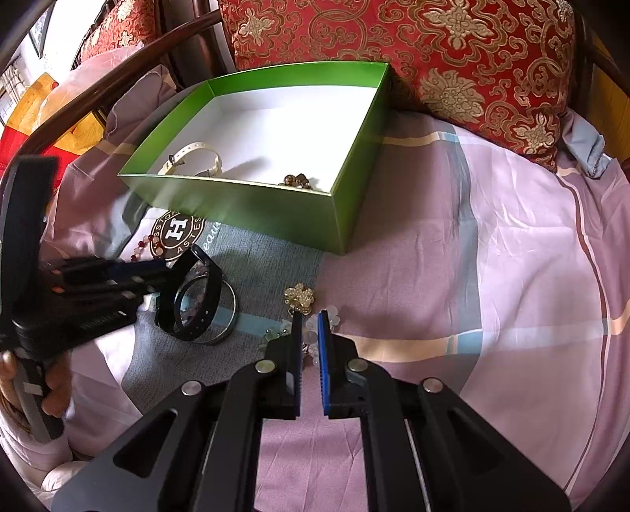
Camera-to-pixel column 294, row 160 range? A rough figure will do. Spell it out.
Ten inches
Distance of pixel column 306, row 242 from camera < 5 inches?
No
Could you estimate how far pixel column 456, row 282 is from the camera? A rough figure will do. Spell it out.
Six inches
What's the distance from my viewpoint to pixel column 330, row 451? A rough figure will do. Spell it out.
Five inches
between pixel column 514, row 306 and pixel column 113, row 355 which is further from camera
Pixel column 113, row 355
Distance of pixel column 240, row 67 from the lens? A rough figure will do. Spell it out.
Eleven inches
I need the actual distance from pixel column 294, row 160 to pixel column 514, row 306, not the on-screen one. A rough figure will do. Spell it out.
Ten inches
